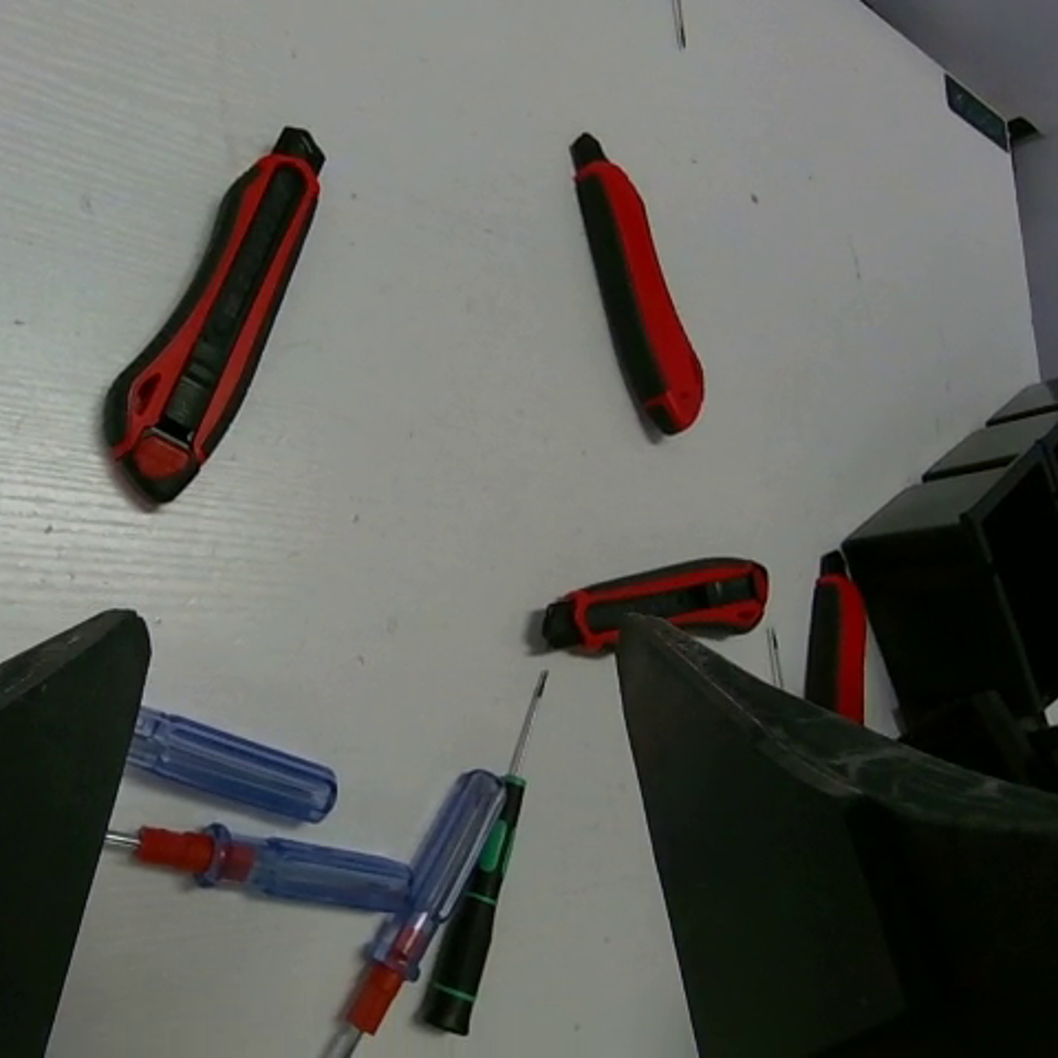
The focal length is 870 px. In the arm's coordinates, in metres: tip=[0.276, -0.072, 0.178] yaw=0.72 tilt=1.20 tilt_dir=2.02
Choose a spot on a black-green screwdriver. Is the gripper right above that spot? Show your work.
Black-green screwdriver: at (452, 992)
Where the gripper would land: (110, 683)
Offset right in the picture ≈ 0.132 m
Offset up in the picture ≈ -0.110 m
Picture right, in the arm's axes = (cos(yaw), sin(yaw)) = (cos(0.72), sin(0.72)) = (0.752, 0.659)
Picture up, in the arm's axes = (-sin(yaw), cos(yaw)) = (-0.659, 0.752)
Move = offset right × picture right + offset up × picture up = 0.132 × (0.752, 0.659) + (-0.110) × (-0.659, 0.752) = (0.172, 0.004) m
Target = tip + move = (0.276, -0.072) + (0.172, 0.004) = (0.448, -0.068) m
Distance to move = √(0.172² + 0.004²) = 0.172 m
Lined up (within 0.02 m)? 0.172 ≥ 0.02, so no
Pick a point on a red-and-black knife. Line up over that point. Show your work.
Red-and-black knife: at (173, 402)
Where the gripper would land: (110, 683)
Offset right in the picture ≈ 0.008 m
Offset up in the picture ≈ 0.093 m
Picture right, in the arm's axes = (cos(yaw), sin(yaw)) = (cos(0.72), sin(0.72)) = (0.752, 0.659)
Picture up, in the arm's axes = (-sin(yaw), cos(yaw)) = (-0.659, 0.752)
Move = offset right × picture right + offset up × picture up = 0.008 × (0.752, 0.659) + 0.093 × (-0.659, 0.752) = (-0.055, 0.075) m
Target = tip + move = (0.276, -0.072) + (-0.055, 0.075) = (0.221, 0.003) m
Distance to move = √((-0.055)² + 0.075²) = 0.093 m
Lined up already (within 0.02 m)? 0.093 ≥ 0.02, so no
